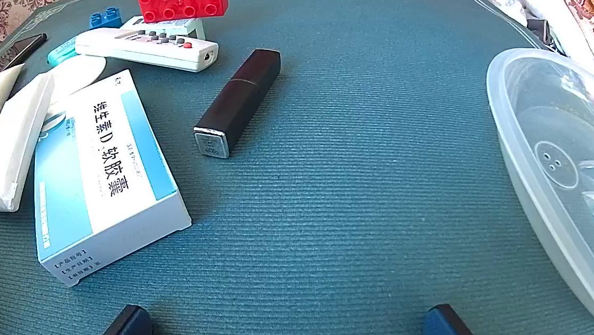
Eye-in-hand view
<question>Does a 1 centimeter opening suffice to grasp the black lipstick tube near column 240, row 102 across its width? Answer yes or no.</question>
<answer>No.</answer>
